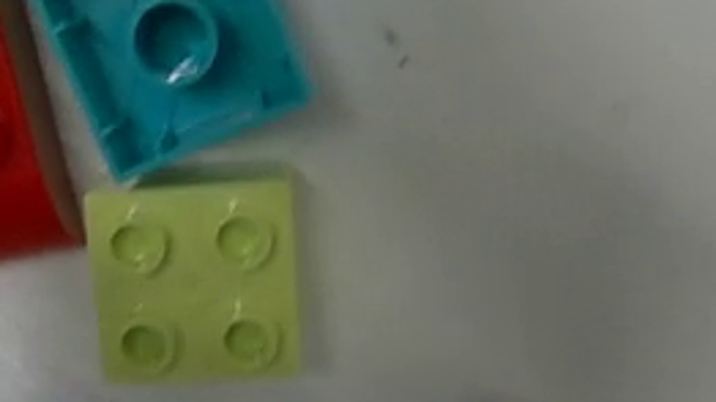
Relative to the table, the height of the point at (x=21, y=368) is 0 mm.
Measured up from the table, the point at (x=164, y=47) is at 19 mm.
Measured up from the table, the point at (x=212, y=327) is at 18 mm.
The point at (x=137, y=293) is 19 mm above the table.
